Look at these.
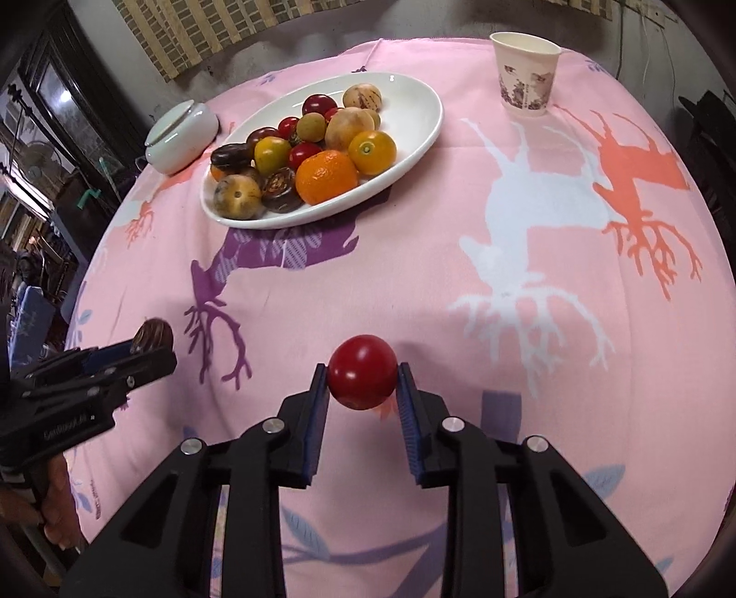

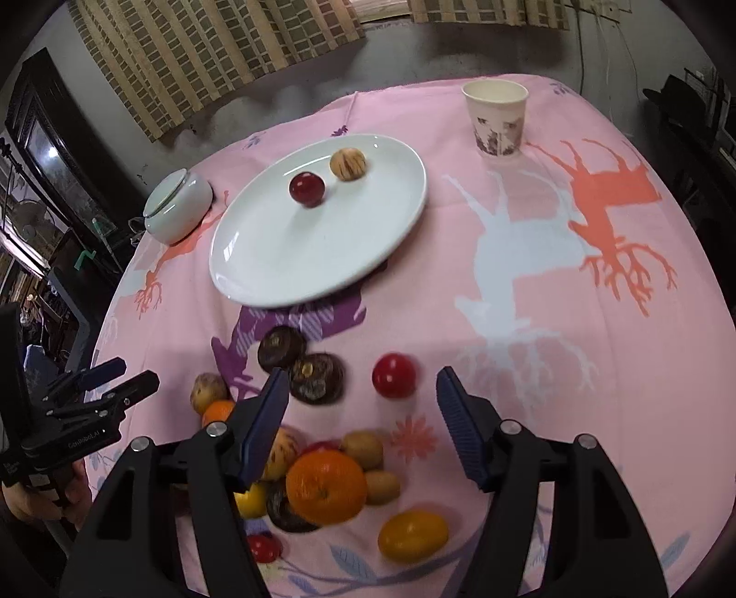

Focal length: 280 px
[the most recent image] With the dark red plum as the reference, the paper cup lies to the right in the picture.
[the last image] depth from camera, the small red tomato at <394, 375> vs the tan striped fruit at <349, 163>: closer
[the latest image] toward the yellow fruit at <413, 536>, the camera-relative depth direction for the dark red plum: closer
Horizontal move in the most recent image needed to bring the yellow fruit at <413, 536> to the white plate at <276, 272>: left.
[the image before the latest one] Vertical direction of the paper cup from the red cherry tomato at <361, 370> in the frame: up
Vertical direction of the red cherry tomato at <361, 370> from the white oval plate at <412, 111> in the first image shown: down
